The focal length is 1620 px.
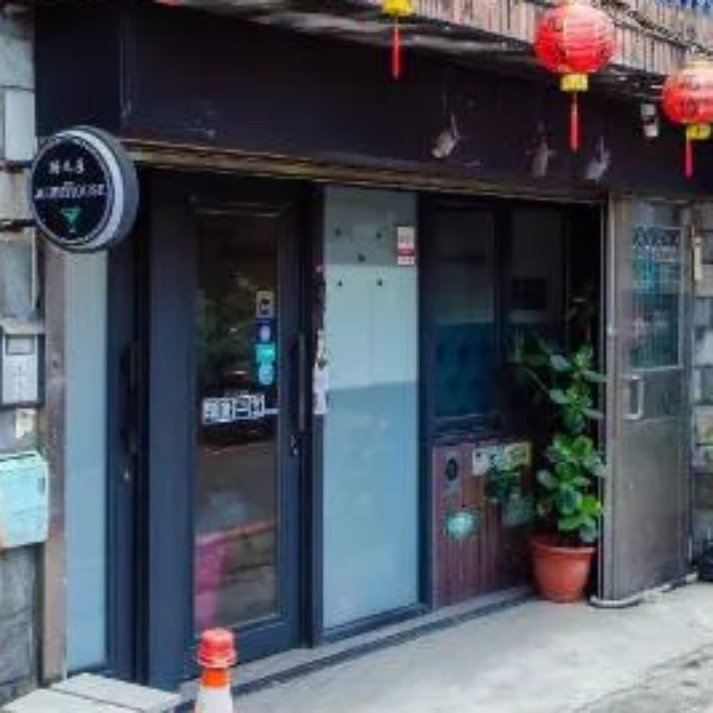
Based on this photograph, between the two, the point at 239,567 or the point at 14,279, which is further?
the point at 239,567

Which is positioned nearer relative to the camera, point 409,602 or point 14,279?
point 14,279

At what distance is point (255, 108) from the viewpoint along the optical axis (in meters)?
6.65

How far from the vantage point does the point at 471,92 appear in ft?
26.6

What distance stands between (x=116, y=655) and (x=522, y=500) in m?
3.56

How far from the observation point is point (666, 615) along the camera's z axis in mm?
10010

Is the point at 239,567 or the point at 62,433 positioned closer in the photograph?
the point at 62,433

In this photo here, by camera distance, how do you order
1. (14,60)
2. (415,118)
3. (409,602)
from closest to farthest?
(14,60)
(415,118)
(409,602)

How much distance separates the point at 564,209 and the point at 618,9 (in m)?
3.05

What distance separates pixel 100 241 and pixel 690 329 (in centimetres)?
598

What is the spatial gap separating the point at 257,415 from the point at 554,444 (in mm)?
2506

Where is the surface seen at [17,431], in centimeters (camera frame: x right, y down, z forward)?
(-131, 28, 637)

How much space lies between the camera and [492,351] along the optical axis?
1021 centimetres

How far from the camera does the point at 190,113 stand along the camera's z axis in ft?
20.9

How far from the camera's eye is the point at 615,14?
7893mm

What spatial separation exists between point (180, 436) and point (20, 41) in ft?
7.24

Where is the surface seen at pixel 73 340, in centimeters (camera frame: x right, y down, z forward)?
(-124, -7, 719)

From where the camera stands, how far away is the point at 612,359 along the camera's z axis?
10.0 m

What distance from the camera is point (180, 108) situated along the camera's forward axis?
20.7ft

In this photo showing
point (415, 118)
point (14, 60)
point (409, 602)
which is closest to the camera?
point (14, 60)

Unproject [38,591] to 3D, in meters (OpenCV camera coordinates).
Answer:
(-1.24, 0.91, 6.52)

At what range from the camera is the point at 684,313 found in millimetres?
10854

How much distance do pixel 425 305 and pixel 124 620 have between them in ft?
9.52
